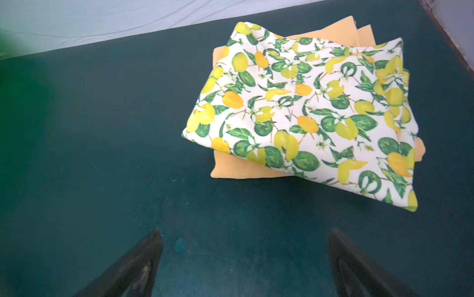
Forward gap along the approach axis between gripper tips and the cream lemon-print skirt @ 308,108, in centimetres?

about 13 cm

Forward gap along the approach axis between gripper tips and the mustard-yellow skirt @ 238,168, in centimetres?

about 11 cm

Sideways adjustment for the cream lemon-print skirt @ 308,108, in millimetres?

right: 77 mm

